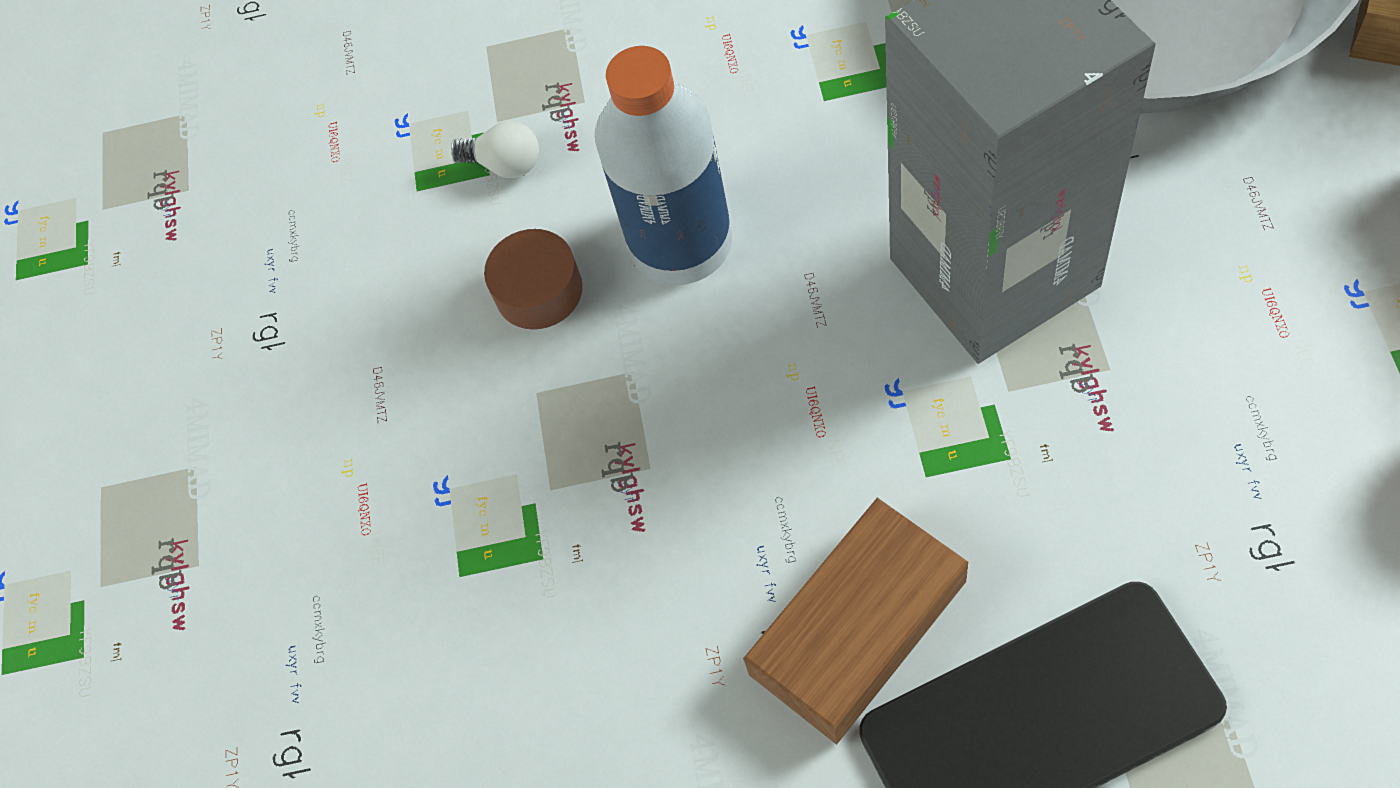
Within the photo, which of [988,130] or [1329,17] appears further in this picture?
[1329,17]

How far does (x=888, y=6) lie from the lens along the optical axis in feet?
2.868

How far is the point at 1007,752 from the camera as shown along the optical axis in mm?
672

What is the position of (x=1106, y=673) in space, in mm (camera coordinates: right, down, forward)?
(182, 125, 682)

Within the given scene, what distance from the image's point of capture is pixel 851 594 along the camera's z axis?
2.262ft

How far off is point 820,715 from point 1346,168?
403mm

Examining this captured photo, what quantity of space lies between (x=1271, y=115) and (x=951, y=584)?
32.6 centimetres

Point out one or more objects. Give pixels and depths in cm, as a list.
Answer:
- box [1008,155]: 61.0 cm
- phone [1053,704]: 67.9 cm

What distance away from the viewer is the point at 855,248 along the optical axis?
805 millimetres

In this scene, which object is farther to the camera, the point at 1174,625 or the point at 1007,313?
the point at 1007,313

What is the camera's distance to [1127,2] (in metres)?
0.850

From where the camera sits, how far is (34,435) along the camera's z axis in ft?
2.678

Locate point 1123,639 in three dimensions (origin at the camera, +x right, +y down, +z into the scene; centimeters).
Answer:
(19.2, 11.1, 68.8)

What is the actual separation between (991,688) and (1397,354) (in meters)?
0.264

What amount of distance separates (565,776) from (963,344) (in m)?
0.289

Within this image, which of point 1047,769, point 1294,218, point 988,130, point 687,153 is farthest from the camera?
point 1294,218

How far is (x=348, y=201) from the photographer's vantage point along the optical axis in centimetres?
86.0

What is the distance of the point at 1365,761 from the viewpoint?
0.660m
